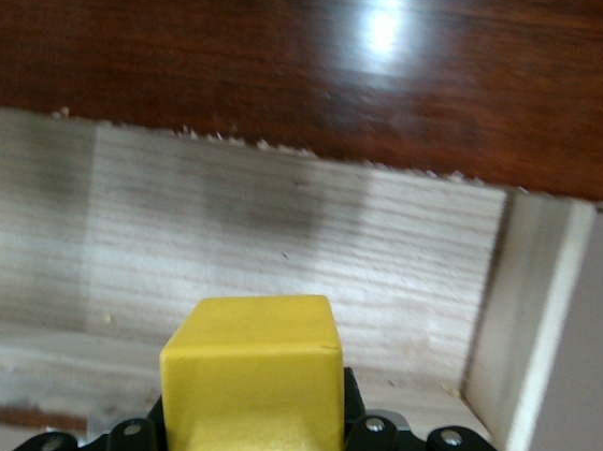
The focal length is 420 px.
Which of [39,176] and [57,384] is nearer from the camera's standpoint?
[57,384]

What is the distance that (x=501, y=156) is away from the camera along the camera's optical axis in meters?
0.143

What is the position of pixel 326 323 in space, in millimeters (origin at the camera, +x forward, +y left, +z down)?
(131, -8, 31)

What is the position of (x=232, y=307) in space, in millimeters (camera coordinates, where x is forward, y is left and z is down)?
(150, 25, 30)

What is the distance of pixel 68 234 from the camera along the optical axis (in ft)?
0.753

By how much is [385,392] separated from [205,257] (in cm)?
12.5

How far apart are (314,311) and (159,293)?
0.124m

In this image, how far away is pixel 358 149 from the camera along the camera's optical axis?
5.60 inches

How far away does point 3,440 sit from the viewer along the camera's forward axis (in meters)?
0.288

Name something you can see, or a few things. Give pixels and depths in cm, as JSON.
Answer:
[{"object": "drawer floor", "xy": [268, 256], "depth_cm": 23.2}, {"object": "yellow block", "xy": [252, 390], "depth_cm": 11.6}]

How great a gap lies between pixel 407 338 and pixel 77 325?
190 mm

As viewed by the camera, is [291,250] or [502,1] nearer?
[502,1]

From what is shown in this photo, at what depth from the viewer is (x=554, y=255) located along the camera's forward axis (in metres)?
0.185

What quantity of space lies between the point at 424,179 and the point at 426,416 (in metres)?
0.125

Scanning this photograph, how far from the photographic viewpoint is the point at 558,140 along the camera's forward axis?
14.3 cm

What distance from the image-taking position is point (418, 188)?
0.228 metres

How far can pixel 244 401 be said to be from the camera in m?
0.116

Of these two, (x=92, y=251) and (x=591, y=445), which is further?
(x=591, y=445)
